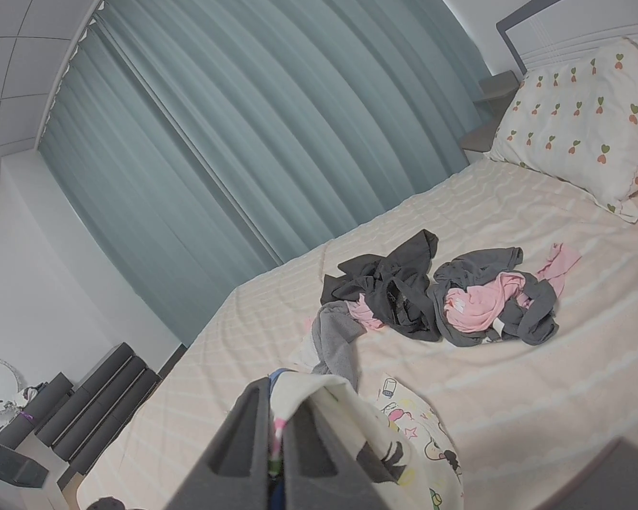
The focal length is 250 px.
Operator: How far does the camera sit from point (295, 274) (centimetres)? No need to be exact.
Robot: 119 cm
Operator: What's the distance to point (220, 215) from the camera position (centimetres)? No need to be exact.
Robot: 160 cm
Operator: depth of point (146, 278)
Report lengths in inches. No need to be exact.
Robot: 79 in
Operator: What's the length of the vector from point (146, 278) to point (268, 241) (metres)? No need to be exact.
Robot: 1.40 m
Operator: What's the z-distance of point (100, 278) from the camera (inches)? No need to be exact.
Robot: 72 in
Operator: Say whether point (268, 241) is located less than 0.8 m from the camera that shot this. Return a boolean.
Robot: false
